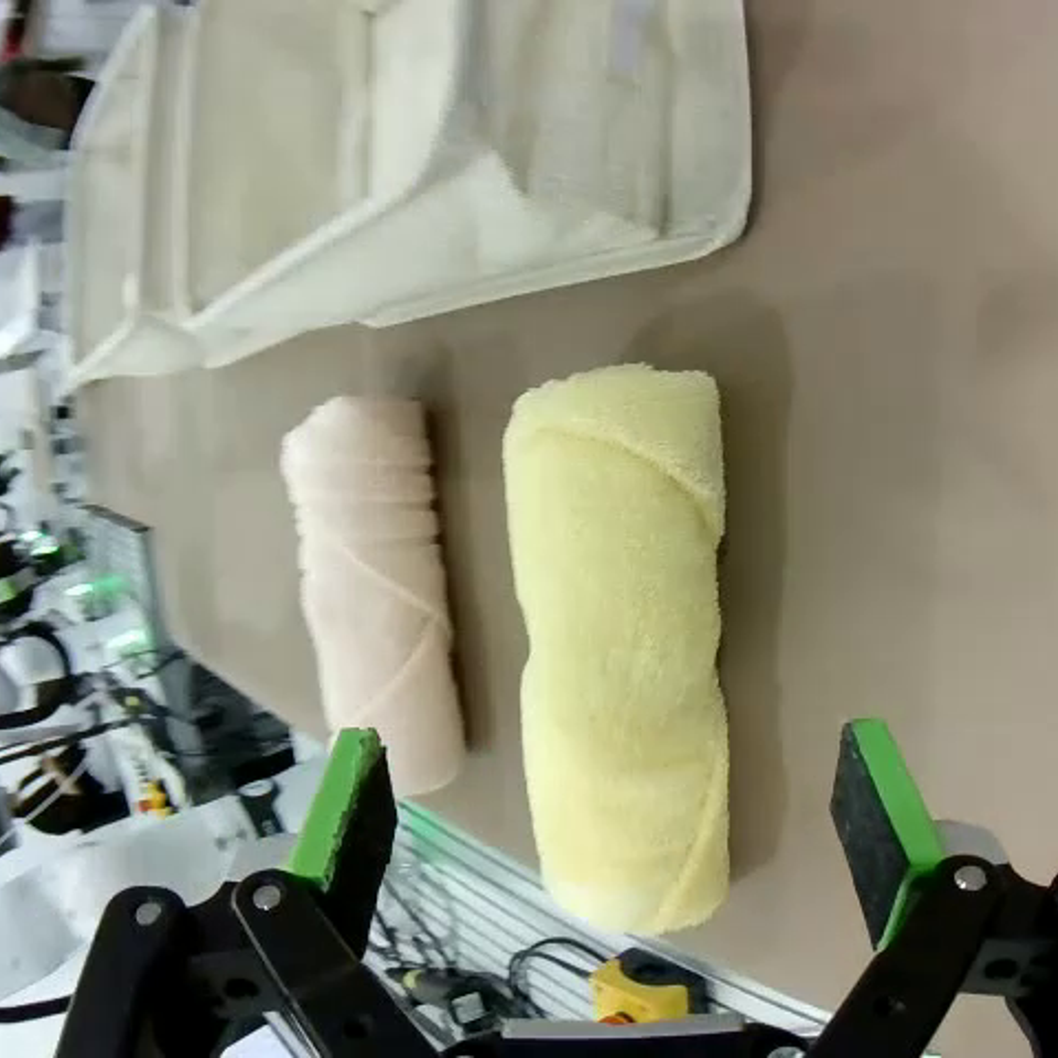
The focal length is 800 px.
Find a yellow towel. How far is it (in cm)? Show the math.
Pixel: (620, 629)
Edges: (528, 651), (720, 647)
Apparent size = sqrt((720 - 528)^2 + (651 - 647)^2) = 192 px
True size: about 6.8 cm
Depth = focal length * true size / apparent size = 800 * 6.8 / 192 = 28.3 cm
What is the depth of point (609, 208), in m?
0.23
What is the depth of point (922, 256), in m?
0.23
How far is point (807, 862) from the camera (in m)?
0.30
